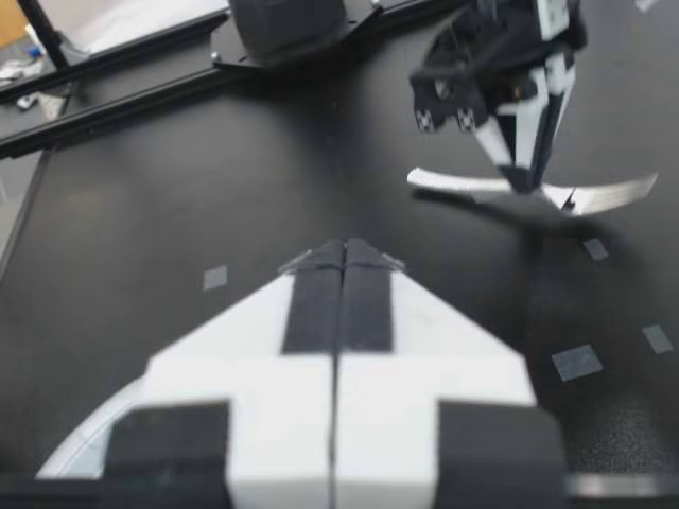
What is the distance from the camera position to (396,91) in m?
0.650

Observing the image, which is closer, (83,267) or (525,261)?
(525,261)

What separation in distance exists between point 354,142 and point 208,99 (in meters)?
0.234

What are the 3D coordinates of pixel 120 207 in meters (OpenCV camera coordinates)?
(-0.203, -0.053, 0.635)

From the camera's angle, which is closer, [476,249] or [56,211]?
[476,249]

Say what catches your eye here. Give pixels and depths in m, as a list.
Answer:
- fork (605, 195): 0.455 m

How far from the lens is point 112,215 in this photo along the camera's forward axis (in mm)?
628

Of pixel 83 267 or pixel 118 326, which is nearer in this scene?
pixel 118 326

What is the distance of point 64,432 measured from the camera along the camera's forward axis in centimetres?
44.1

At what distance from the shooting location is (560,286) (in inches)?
16.33

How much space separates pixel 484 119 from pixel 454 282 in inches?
4.50

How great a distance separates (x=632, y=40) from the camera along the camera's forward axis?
1.969 ft

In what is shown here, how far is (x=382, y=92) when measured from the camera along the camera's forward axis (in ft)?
2.156

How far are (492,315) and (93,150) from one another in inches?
20.27

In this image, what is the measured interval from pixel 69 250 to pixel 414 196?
12.29 inches

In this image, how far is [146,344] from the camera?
0.483 m

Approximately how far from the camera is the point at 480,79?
0.362 metres

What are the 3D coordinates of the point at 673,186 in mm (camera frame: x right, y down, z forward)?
(225, -52, 452)
